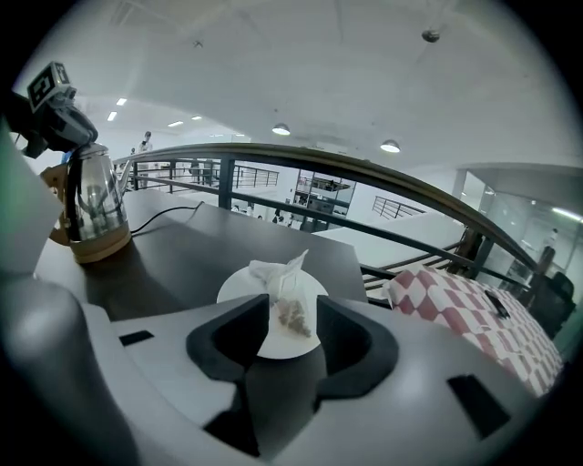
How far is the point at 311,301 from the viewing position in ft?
0.554

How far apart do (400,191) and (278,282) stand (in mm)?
513

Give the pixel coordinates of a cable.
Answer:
(169, 209)

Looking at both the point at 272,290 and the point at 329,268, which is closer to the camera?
the point at 272,290

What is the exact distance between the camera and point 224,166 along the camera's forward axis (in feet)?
1.893

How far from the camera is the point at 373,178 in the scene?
1.386ft

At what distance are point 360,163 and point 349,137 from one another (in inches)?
222.57

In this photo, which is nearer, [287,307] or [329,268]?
[287,307]

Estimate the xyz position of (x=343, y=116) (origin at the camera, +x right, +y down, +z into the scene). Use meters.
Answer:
(1.622, -3.612, 3.470)

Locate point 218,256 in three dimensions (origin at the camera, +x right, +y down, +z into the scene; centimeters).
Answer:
(-14.6, 5.2, 24.8)

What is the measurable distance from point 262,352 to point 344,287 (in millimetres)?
182

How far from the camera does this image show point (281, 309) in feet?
0.516

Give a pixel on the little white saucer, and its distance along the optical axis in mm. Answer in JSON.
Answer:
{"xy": [238, 284], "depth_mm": 185}

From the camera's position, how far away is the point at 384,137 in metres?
3.651

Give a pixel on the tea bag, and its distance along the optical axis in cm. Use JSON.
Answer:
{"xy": [286, 297], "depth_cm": 16.5}

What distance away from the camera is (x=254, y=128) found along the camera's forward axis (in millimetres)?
4434

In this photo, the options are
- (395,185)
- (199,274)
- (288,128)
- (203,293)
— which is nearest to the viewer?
(203,293)

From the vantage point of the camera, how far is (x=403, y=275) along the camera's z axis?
435 mm

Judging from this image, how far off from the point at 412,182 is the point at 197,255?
2.165 ft

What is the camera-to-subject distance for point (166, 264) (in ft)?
0.620
